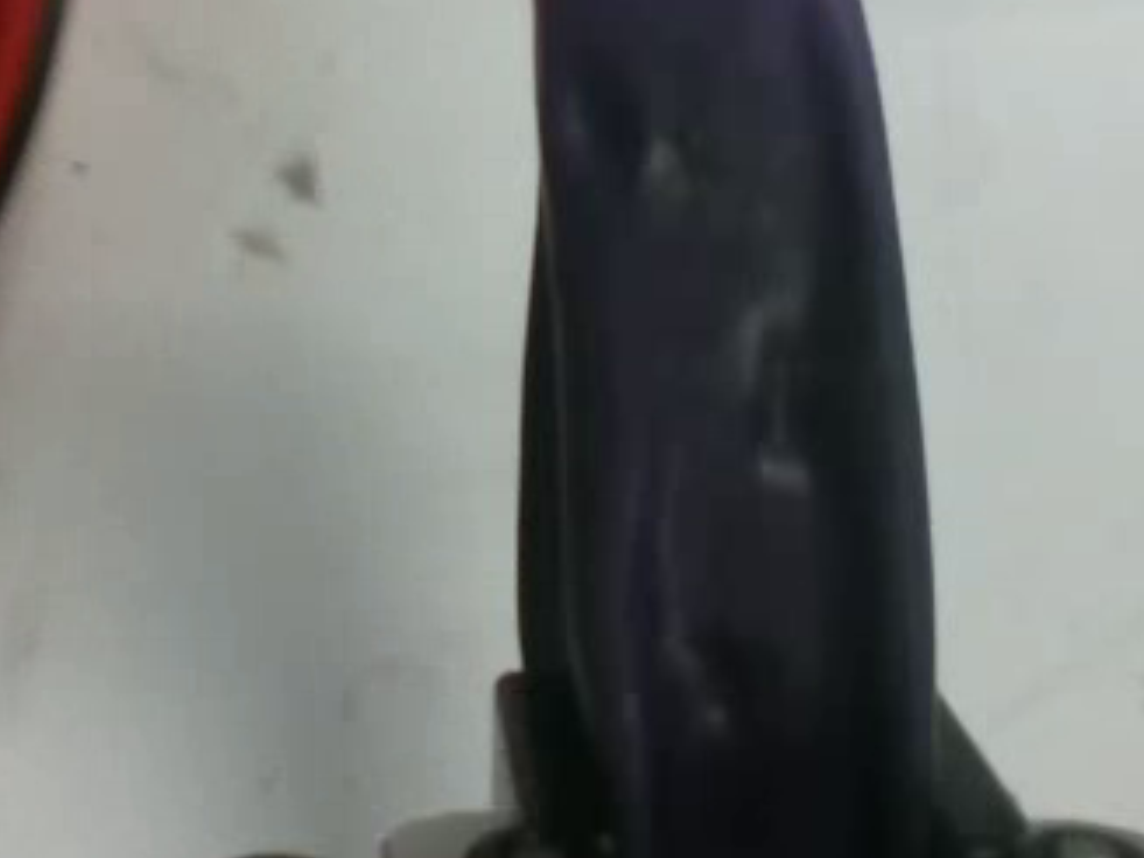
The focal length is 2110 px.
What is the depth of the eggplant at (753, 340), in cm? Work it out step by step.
Physical size: about 2.5 cm
Edge pixels: (555, 356), (907, 329)
Size in the image = sqrt((907 - 555)^2 + (356 - 329)^2) = 353 px
Depth = focal length * physical size / size in the image = 2110 * 2.5 / 353 = 14.9 cm
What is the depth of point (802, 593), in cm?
14.7
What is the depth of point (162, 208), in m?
0.317
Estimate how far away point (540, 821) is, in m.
0.145
